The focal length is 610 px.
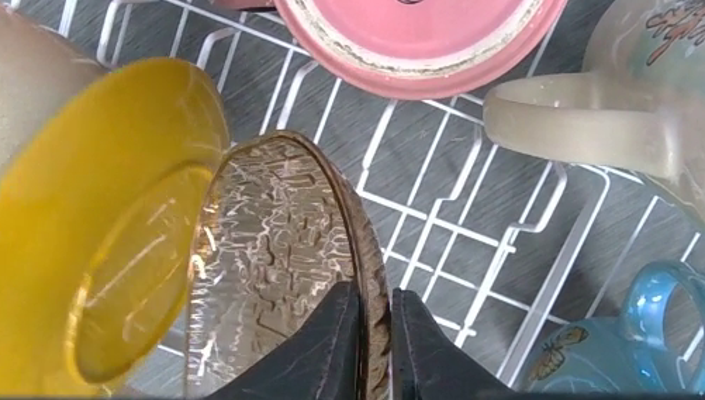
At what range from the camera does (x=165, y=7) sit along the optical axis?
310mm

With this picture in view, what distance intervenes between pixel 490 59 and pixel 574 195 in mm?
152

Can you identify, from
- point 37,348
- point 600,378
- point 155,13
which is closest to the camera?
point 37,348

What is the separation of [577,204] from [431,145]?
7.8cm

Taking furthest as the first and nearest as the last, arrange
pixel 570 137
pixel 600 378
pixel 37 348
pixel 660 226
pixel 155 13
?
1. pixel 155 13
2. pixel 660 226
3. pixel 600 378
4. pixel 570 137
5. pixel 37 348

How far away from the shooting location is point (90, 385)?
0.19 metres

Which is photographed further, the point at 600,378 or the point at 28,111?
the point at 600,378

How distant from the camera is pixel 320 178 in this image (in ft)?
0.54

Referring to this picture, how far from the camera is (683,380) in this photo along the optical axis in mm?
247

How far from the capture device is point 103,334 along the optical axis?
193 millimetres

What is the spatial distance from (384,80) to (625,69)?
9.2 centimetres

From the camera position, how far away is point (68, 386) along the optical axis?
0.606 feet

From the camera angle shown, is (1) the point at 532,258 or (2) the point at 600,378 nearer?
(2) the point at 600,378

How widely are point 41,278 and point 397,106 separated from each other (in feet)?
0.59

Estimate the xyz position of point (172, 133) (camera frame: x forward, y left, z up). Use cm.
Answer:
(20.1, 5.8, 2.1)

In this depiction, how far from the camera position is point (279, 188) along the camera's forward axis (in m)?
0.17

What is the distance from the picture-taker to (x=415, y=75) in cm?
16.8

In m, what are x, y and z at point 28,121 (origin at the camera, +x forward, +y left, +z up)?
(0.196, 0.101, 0.024)

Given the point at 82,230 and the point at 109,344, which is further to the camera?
the point at 109,344

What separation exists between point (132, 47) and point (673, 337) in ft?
1.07

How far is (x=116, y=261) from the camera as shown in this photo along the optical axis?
0.19 meters

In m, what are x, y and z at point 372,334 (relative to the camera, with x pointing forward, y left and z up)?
(0.132, -0.004, -0.029)

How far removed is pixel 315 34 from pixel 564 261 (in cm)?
19.1
